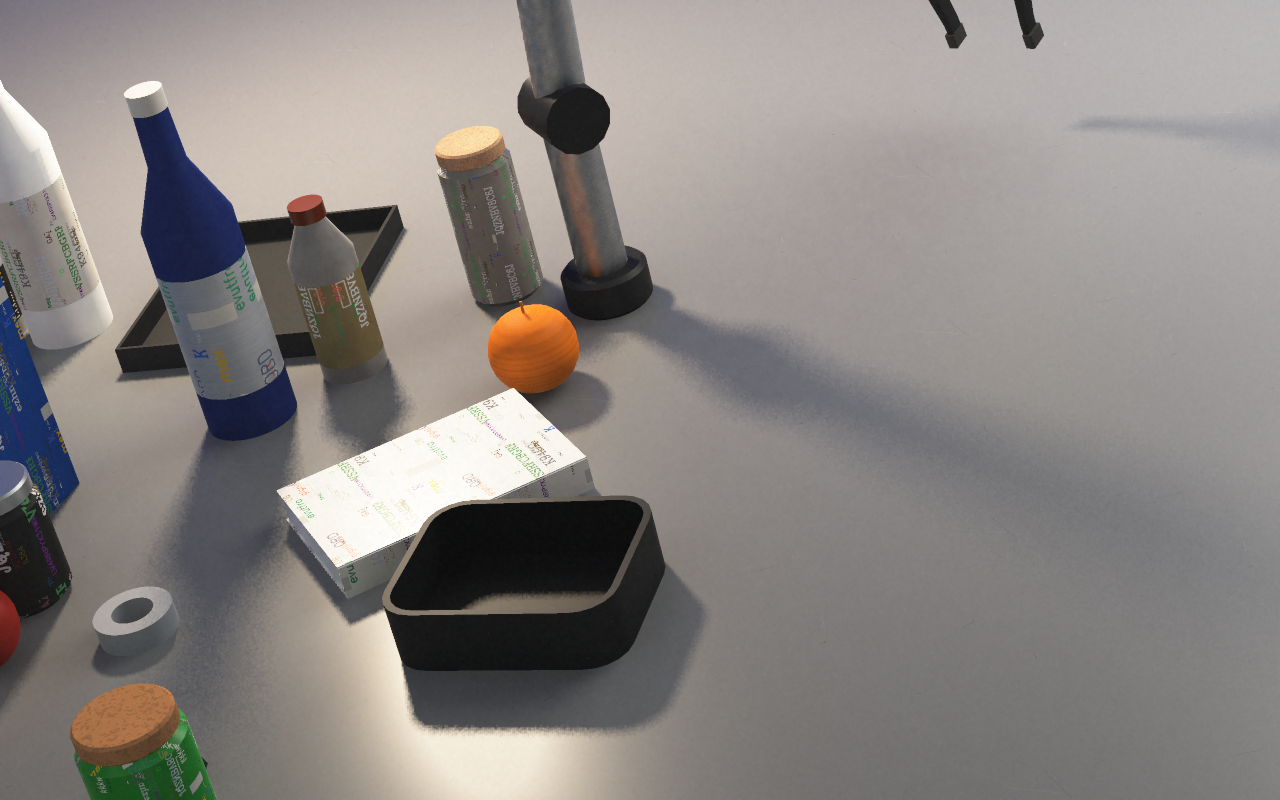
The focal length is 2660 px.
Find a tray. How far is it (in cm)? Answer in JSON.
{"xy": [525, 584], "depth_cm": 190.2}
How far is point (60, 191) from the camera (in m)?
2.353
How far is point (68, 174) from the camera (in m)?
2.750
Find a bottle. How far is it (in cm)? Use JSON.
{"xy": [208, 283], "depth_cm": 211.0}
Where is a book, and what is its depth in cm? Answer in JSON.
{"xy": [426, 477], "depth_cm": 201.1}
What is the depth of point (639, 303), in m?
2.224
